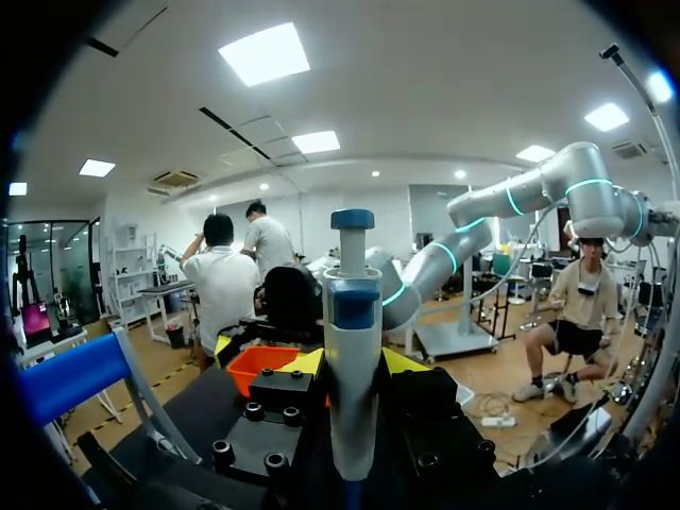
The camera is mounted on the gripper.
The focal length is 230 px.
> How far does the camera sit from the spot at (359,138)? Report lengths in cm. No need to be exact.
About 289 cm.
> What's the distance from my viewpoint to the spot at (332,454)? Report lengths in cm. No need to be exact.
About 30 cm.
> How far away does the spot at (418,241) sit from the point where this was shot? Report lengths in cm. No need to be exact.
About 521 cm.
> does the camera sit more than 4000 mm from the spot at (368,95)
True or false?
False.
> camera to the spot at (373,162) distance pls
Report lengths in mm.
About 3581 mm.
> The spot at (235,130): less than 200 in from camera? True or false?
True.
